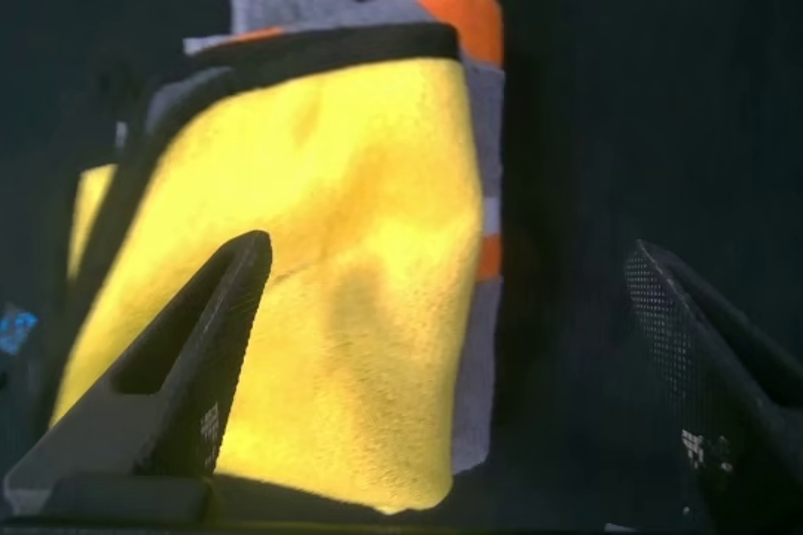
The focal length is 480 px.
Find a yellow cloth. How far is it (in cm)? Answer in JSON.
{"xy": [324, 161], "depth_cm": 14.8}
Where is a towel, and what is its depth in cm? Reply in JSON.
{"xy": [258, 21], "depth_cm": 21.3}
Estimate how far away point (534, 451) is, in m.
0.219
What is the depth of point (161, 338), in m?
0.087
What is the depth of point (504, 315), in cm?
21.7
